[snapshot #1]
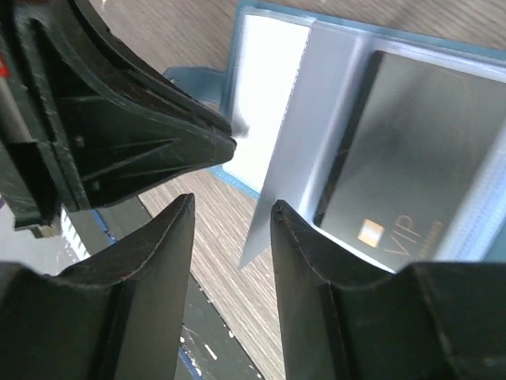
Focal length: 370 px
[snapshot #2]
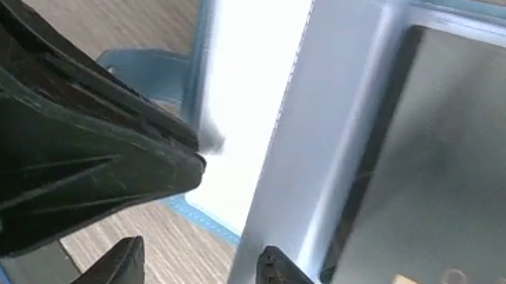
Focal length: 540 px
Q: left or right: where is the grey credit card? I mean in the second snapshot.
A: right
